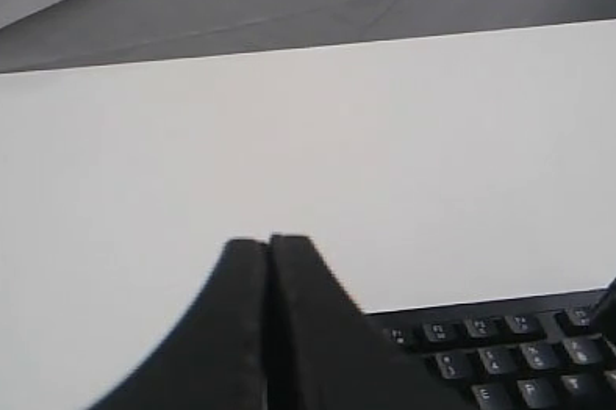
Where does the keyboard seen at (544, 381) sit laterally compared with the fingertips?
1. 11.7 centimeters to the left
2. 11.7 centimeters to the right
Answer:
2
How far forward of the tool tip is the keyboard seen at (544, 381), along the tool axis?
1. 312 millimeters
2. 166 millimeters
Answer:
2
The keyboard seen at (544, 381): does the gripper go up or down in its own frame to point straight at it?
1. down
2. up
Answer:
1
